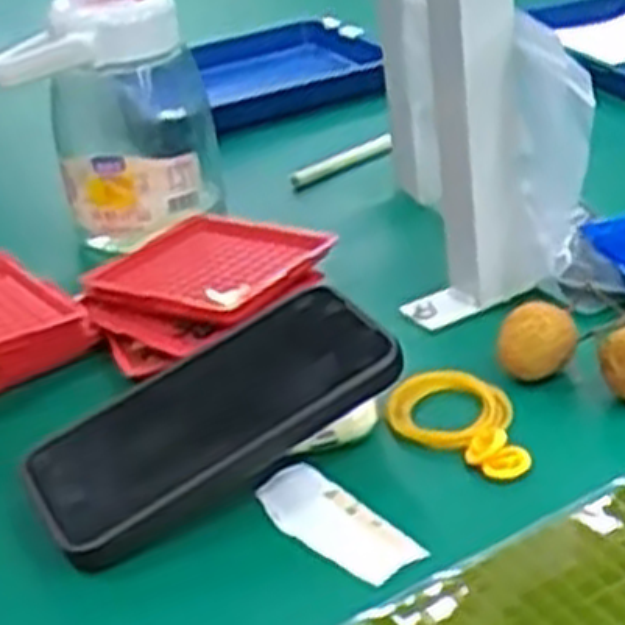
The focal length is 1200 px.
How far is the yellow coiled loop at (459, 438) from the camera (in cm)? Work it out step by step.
Edges: (382, 409), (513, 409)
Real span across the line of sight ≈ 5.9 cm
Span in pixels = 513 - 382 = 131 px
Depth = focal length * real span / span in pixels = 1200 * 5.9 / 131 = 54.0 cm
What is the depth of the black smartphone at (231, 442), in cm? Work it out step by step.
Edges: (46, 524), (378, 325)
Real span across the line of sight ≈ 16.5 cm
Span in pixels = sqrt((378 - 46)^2 + (524 - 325)^2) = 387 px
Depth = focal length * real span / span in pixels = 1200 * 16.5 / 387 = 51.2 cm
